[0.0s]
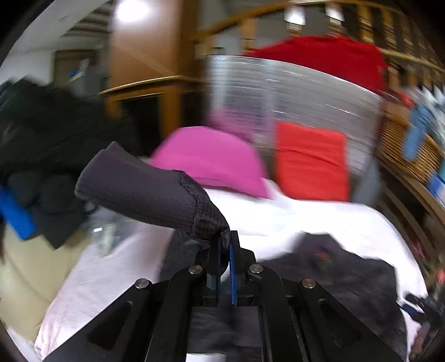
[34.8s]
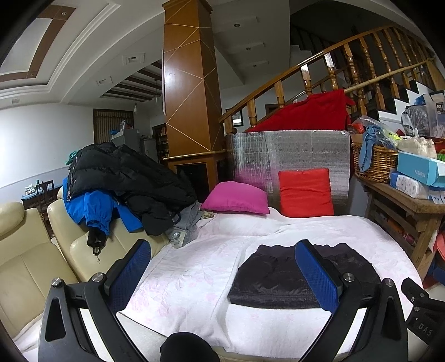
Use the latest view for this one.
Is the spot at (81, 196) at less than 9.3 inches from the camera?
No
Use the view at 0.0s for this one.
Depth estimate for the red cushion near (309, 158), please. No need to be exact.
28 inches
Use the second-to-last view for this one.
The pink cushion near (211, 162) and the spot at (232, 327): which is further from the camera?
The pink cushion near (211, 162)
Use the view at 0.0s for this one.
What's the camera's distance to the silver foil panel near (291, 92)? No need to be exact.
27 inches
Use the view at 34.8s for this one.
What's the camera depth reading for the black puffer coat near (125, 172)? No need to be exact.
27 inches
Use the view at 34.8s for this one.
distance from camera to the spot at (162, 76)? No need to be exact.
46 inches
